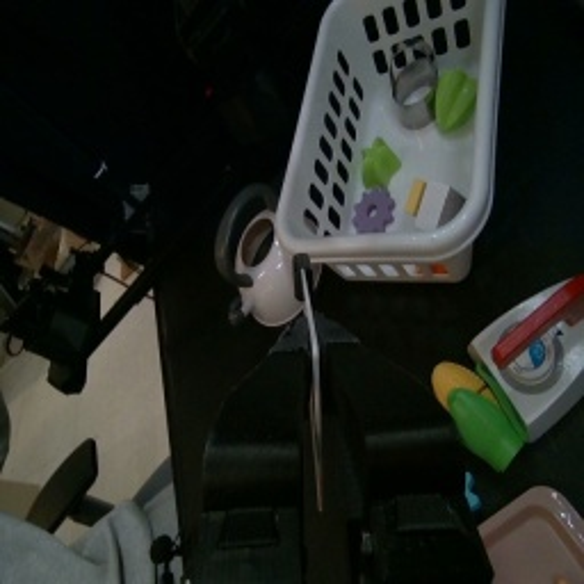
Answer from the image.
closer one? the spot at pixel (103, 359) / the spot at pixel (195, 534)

spot at pixel (195, 534)

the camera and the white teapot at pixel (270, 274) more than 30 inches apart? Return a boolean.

false

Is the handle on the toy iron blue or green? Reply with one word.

Red

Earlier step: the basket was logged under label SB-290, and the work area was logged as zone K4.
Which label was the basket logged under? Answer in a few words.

SB-290

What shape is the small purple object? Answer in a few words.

Like a gear or flower

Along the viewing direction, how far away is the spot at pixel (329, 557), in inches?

14.1

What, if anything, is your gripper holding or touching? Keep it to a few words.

A thin metal rod with a dark tip, it seems

